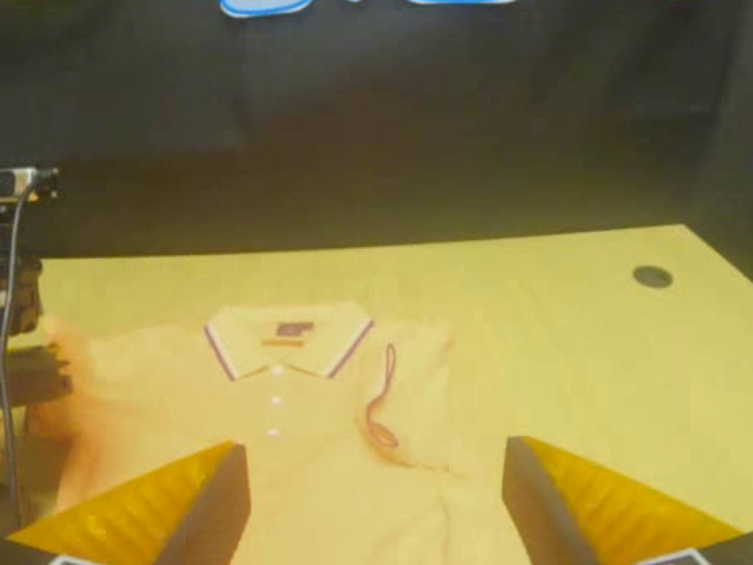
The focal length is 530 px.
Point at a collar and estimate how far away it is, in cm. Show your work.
Pixel: (301, 337)
Endpoints: (211, 344), (362, 339)
Size in the image = √((362 - 211)² + (344 - 339)²) = 151 px
Actual size ≈ 15.6 cm
Distance = focal length · actual size / size in the image = 530 · 15.6 / 151 = 54.8 cm
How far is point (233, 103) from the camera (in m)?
0.606
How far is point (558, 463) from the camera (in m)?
0.124
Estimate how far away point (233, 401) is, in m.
0.443
